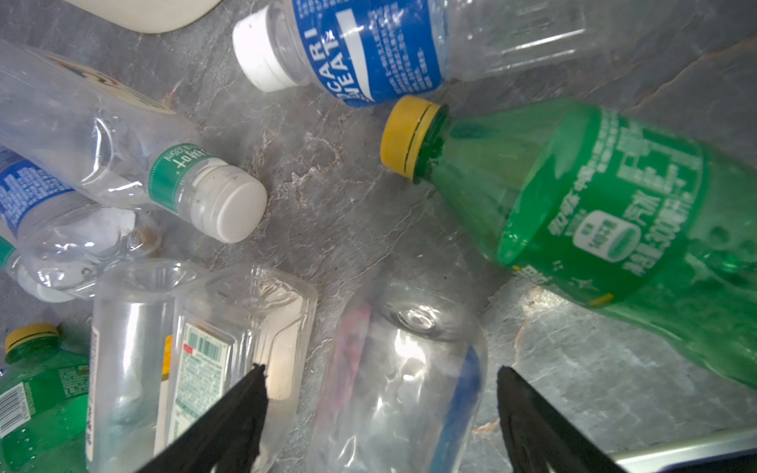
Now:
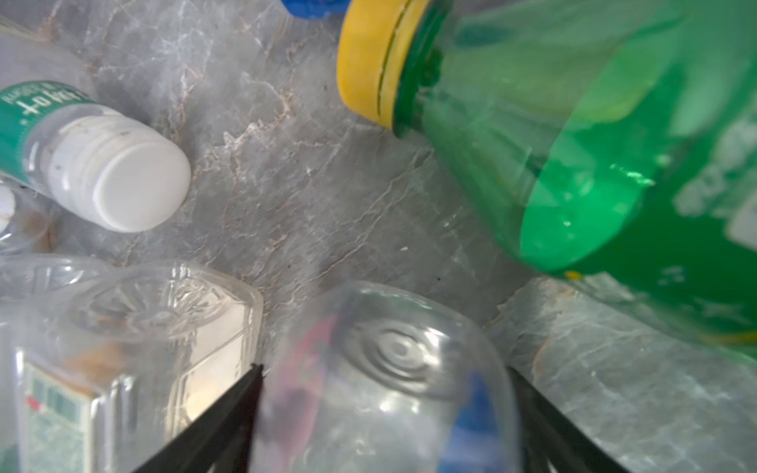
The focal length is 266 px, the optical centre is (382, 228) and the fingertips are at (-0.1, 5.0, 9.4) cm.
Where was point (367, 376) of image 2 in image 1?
[396, 326]
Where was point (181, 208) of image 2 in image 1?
[258, 226]
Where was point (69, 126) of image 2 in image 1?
[204, 174]
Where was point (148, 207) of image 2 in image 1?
[243, 226]
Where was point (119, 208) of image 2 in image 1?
[229, 227]
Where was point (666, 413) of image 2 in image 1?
[613, 377]
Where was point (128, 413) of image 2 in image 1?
[248, 355]
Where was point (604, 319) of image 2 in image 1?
[564, 307]
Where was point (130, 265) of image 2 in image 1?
[217, 267]
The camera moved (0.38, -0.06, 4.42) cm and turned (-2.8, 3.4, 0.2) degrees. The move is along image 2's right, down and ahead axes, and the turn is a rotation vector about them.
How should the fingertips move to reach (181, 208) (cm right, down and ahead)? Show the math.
Same point in image 1: (258, 226)
Lens distortion: small
With the camera's turn undone = (258, 226) rotated by (2.8, -3.4, -0.2) degrees = (238, 213)
Parallax in x = 238 - 181 = 57 px
Pixels from centre = 238 - 382 = -144 px
Depth = (focal length · move right - pixels from centre · move ahead) / parallax = (266 · 0.38 - (-144) · 4.42) / 57 = (101.08 - (-636.48)) / 57 = 737.56 / 57 = 12.9 cm
Right of the camera = (x - centre x) · depth / focal length = (181 - 382) · 12.9 / 266 = -9.7 cm
Down from the camera = (y - centre y) · depth / focal length = (208 - 228) · 12.9 / 266 = -1.0 cm
Offset = (right, down, depth) - fingertips = (-9.7, -1.0, 12.9) - (-0.1, 5.0, 9.4) = (-9.6, -6.0, 3.5) cm
Is that point where the fingertips would close? no
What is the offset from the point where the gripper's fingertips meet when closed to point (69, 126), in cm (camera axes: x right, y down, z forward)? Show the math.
Same point in image 1: (204, 174)
Lens distortion: small
With the camera's turn undone = (204, 174) rotated by (2.8, -3.4, -0.2) degrees = (178, 158)
Parallax in x = 178 - 69 = 109 px
Pixels from centre = 178 - 382 = -204 px
Depth = (focal length · move right - pixels from centre · move ahead) / parallax = (266 · 0.38 - (-204) · 4.42) / 109 = (101.08 - (-901.68)) / 109 = 1002.76 / 109 = 9.2 cm
Right of the camera ≈ -10.8 cm
Down from the camera ≈ -3.3 cm
Offset = (right, down, depth) - fingertips = (-10.8, -3.3, 9.2) - (-0.1, 5.0, 9.4) = (-10.7, -8.3, -0.2) cm
Is that point where the fingertips would close? no
